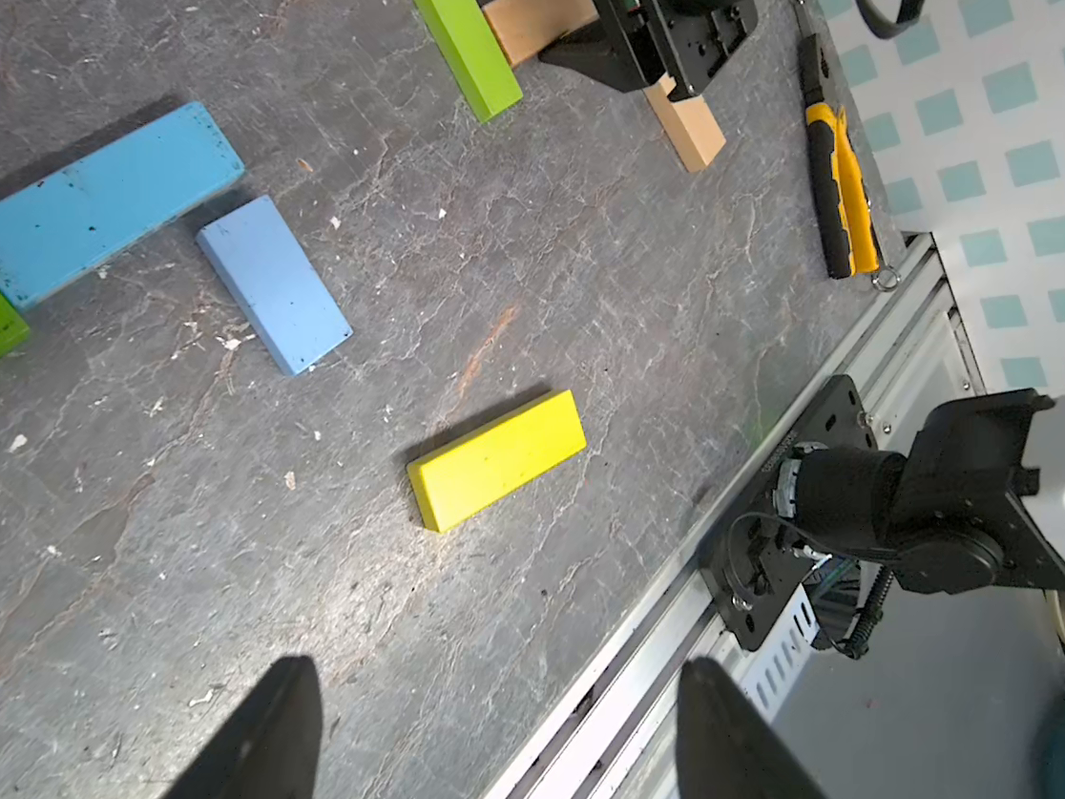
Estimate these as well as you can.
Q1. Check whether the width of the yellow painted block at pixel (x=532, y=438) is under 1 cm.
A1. No.

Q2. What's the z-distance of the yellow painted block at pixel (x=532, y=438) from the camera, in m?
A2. 0.297

